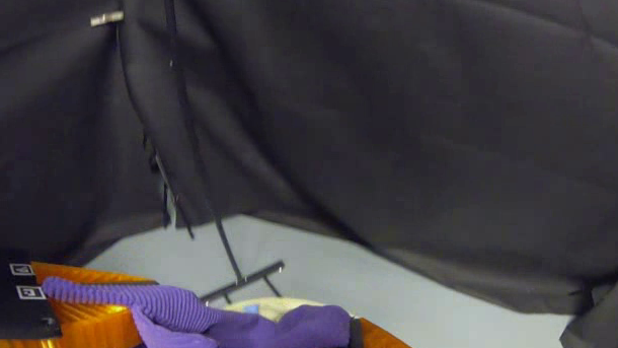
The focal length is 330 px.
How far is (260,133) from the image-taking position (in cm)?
92.5

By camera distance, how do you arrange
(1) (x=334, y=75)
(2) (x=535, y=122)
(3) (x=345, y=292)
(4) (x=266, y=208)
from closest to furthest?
(2) (x=535, y=122) → (1) (x=334, y=75) → (3) (x=345, y=292) → (4) (x=266, y=208)

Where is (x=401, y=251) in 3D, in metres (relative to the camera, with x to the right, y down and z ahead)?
(0.284, 0.272, 0.944)

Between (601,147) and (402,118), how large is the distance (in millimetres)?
465

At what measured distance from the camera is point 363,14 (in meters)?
0.571

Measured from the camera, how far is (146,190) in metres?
1.264

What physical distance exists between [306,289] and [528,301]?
2.367ft

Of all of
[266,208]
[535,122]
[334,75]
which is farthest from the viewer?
[266,208]

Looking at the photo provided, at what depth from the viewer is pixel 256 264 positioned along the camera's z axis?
1065mm

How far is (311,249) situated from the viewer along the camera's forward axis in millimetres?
1085

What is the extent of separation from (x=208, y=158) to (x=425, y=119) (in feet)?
2.555

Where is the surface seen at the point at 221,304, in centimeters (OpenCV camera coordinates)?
(-29.0, 47.2, 93.7)

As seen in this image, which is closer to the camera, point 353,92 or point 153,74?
point 353,92

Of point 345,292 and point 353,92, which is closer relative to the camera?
point 353,92

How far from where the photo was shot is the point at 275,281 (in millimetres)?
1004

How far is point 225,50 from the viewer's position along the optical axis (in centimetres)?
78.5

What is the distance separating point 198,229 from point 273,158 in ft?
1.769

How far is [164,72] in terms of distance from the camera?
0.966m

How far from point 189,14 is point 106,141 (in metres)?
0.635

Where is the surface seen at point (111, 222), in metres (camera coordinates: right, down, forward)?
(-0.882, 0.239, 1.234)

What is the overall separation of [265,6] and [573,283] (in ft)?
4.107

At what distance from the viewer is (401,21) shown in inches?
21.51

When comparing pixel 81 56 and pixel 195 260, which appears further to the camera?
pixel 195 260
